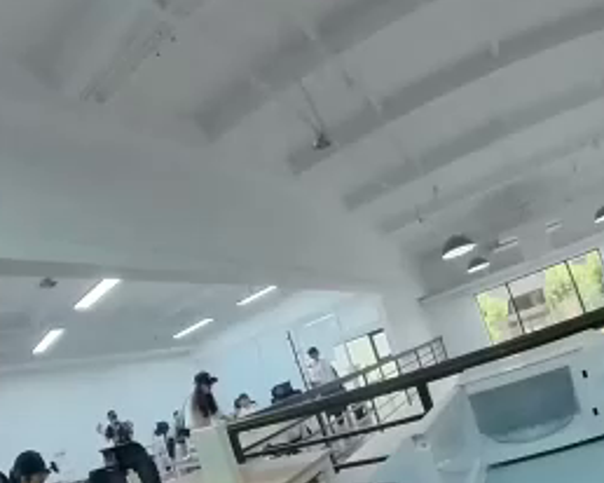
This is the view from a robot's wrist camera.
Input: Depth estimate for pixel (279, 45), please. (Unit: m) Round it. Leave out the unit.
Output: 2.9
Input: Give me the depth of pixel (567, 303). (Unit: m) Round it. Leave out the unit.
Output: 4.6
Input: how far between pixel (279, 45) and pixel (169, 242)
(Unit: m) Round it. Leave out the unit.
Output: 1.8
Input: depth from camera for pixel (326, 219)
(Unit: m) Round it. Leave out the unit.
Output: 5.3
Input: What's the range from the camera to pixel (169, 242)? (Unit: m) Round it. Leave out the unit.
Output: 3.0
Input: Work out which of pixel (464, 64) and pixel (410, 125) is closer to the camera.
Output: pixel (464, 64)
Input: If you measured straight from pixel (534, 296) to pixel (567, 303) with a ruler, what would you get? (Unit: m) Round it. Leave out the unit.
Output: 0.6
